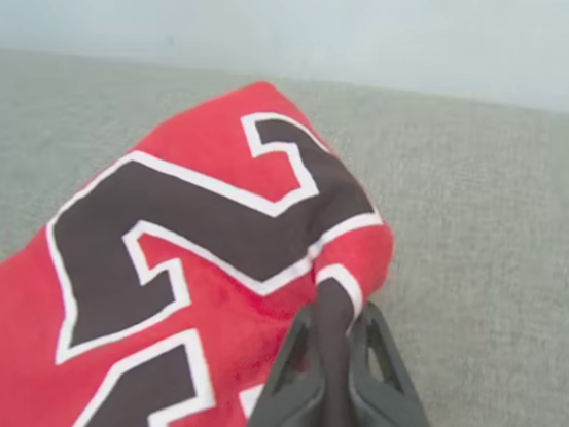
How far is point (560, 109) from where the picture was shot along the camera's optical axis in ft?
1.42

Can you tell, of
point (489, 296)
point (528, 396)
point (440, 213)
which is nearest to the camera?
point (528, 396)

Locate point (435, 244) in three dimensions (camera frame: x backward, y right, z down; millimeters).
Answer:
(-192, 59, 11)

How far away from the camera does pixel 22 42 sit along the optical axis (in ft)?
1.88

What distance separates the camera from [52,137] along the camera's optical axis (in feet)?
0.91

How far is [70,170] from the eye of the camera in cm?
25.2

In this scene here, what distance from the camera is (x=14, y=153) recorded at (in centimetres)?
26.9

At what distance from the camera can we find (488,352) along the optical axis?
15.2 centimetres

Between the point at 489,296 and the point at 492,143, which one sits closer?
the point at 489,296

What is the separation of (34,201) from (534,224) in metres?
0.21

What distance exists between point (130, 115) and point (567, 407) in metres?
0.25

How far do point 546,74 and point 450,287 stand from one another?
1.072 feet

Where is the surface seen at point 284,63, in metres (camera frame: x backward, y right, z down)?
(-0.495, 0.002, -0.135)

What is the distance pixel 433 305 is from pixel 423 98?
0.528ft

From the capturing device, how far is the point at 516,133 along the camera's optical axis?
255mm

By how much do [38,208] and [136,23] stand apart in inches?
13.26

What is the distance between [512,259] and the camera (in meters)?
0.18

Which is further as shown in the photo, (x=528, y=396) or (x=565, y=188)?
(x=565, y=188)

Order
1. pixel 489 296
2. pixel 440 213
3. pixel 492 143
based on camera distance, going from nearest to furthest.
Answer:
pixel 489 296 < pixel 440 213 < pixel 492 143

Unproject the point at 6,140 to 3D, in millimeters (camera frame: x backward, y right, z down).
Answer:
(-279, -137, -35)

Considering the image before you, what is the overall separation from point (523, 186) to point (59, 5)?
48.0 centimetres

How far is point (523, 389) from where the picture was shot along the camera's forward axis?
0.14 metres
